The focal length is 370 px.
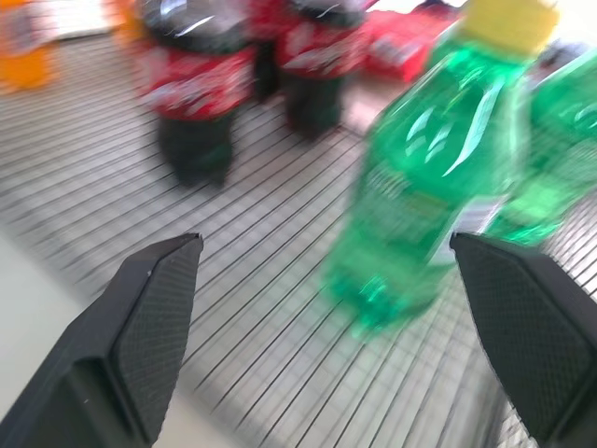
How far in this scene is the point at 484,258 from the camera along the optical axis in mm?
86

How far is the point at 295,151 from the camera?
1.075 ft

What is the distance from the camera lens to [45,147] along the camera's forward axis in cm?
27.6

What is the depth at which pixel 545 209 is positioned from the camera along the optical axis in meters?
0.241

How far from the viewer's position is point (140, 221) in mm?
241

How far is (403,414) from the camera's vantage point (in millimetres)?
183

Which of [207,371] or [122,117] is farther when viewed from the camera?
[122,117]

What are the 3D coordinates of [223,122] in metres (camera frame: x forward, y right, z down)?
(0.231, -0.045, -0.063)

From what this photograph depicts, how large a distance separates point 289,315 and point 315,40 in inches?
7.57

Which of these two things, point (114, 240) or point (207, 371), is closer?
point (207, 371)

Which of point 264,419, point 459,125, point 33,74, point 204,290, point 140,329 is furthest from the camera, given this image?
point 33,74

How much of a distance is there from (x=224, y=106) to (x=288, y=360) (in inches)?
5.91

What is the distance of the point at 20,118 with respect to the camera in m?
0.296

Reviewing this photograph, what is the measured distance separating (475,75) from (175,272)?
0.112 m

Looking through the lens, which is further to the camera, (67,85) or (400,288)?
(67,85)

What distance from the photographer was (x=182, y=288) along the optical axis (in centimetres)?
8.5

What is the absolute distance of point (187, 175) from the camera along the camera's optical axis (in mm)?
249

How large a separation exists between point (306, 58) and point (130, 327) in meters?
0.258

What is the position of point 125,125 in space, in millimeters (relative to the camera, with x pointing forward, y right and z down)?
(313, -145, -84)

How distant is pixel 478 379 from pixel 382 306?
2.79 inches

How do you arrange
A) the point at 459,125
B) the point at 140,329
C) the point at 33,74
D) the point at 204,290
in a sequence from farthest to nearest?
1. the point at 33,74
2. the point at 204,290
3. the point at 459,125
4. the point at 140,329

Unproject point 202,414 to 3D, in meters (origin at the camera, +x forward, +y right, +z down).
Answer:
(0.167, -0.042, 0.088)

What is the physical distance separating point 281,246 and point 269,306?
0.047m
